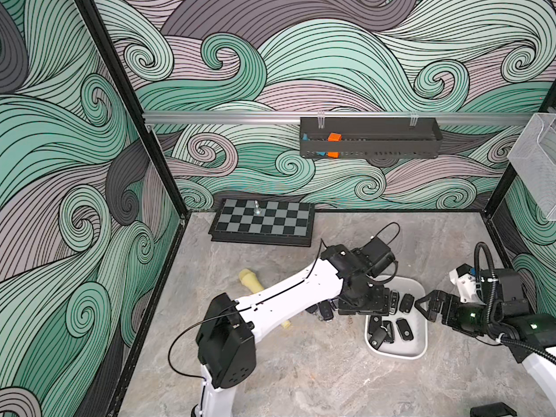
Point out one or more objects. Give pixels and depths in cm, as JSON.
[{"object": "black grey chessboard", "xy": [260, 222], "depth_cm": 115.4}]
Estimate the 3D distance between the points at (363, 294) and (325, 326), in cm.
31.0
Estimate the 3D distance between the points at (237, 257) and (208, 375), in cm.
60.6
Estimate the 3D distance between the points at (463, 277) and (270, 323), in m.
0.441
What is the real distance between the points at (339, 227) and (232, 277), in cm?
41.6
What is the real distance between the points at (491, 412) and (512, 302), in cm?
26.2
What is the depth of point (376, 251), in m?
0.639
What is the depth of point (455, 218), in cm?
121.9
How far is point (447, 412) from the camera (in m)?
0.794
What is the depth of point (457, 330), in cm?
68.2
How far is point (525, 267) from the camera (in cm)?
107.5
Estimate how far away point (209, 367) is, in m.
0.500
